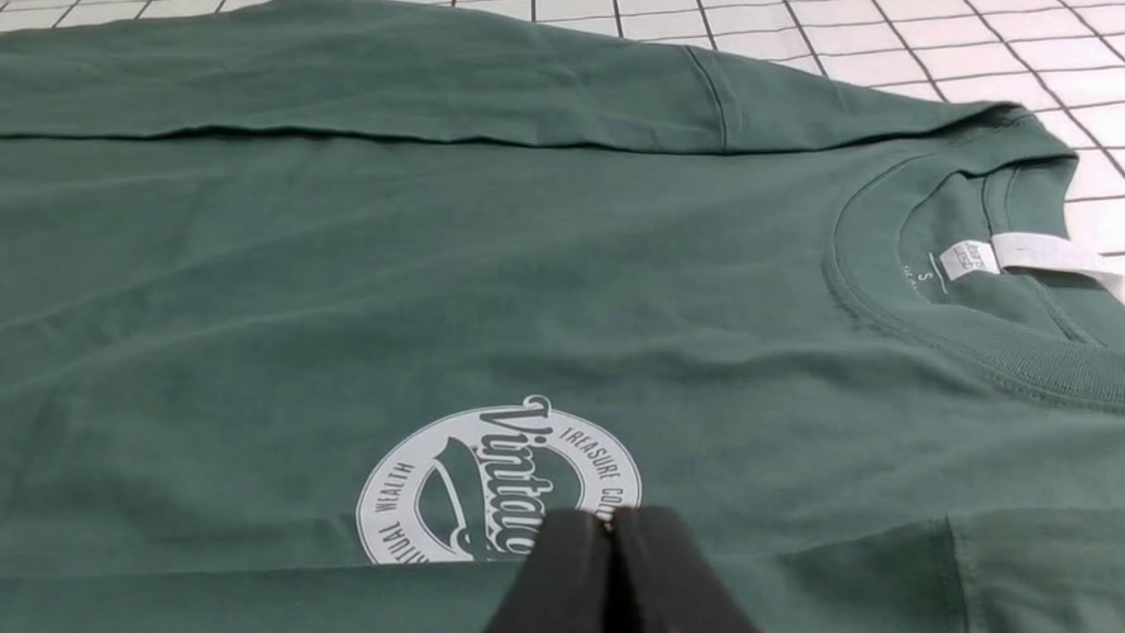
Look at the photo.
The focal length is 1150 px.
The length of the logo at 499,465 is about 8 centimetres.
